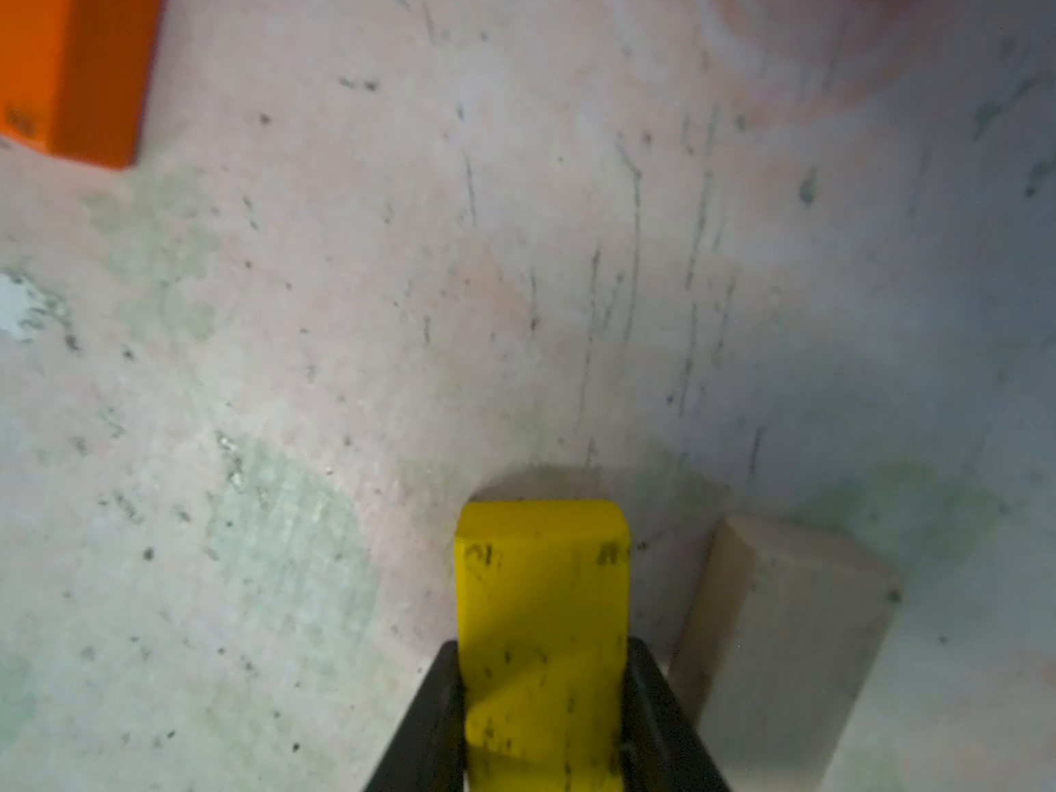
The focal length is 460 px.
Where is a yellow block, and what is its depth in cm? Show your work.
Location: (542, 561)
Opposite edges: (459, 646), (626, 646)
Apparent size = 626 − 459 = 167 px
Real size ≈ 2.8 cm
Distance = focal length × real size ÷ apparent size = 460 × 2.8 ÷ 167 = 7.7 cm
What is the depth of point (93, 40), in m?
0.063
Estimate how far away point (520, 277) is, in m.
0.080
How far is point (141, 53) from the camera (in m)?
0.069
